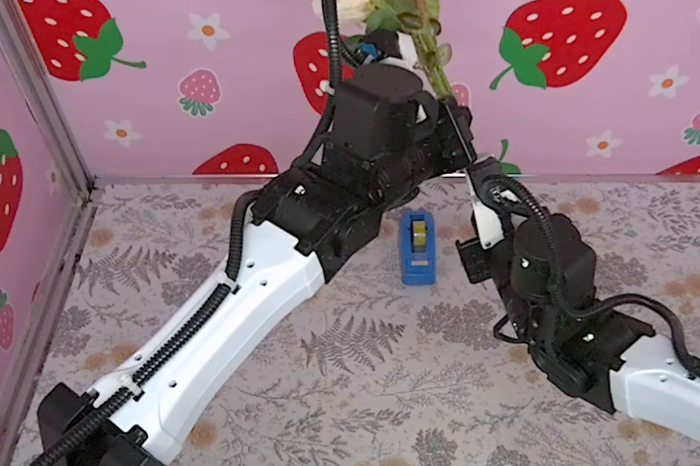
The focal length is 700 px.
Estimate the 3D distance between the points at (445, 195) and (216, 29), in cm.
46.0
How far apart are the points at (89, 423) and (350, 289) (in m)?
0.66
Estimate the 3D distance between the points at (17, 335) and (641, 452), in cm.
91.5
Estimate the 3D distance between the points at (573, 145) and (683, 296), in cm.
31.8
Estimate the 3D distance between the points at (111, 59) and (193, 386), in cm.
76.8
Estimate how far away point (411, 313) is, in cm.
105.8
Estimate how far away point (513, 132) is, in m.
1.20
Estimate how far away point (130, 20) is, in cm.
103.5
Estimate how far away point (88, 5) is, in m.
1.01
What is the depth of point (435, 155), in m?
0.65
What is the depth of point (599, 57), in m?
1.09
